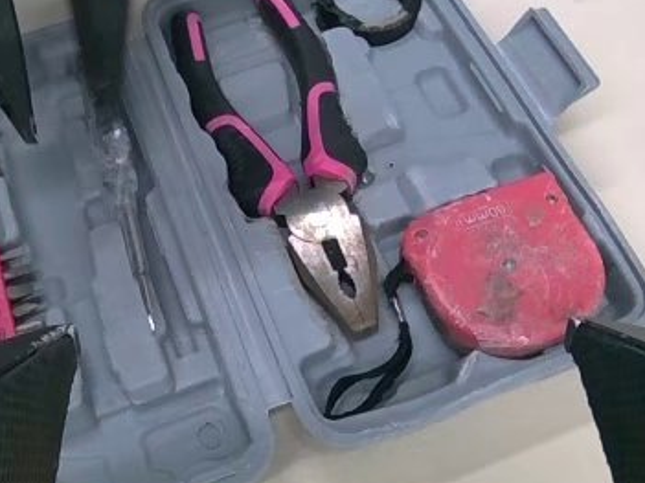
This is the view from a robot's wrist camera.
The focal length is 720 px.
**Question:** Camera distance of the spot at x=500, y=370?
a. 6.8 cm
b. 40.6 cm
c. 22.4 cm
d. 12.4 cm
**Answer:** c

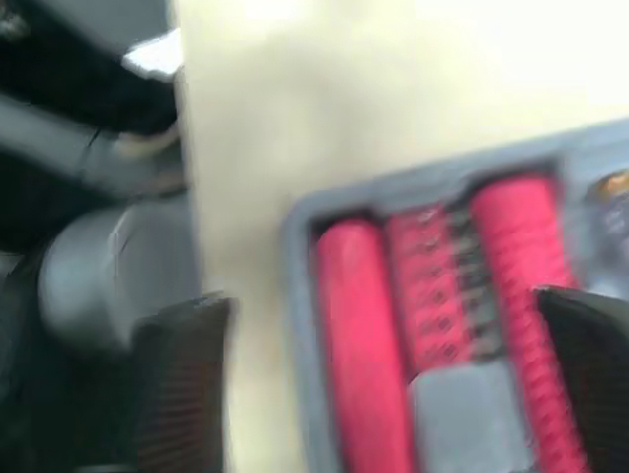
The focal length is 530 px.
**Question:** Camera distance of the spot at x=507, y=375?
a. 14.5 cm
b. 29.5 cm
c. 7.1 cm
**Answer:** a

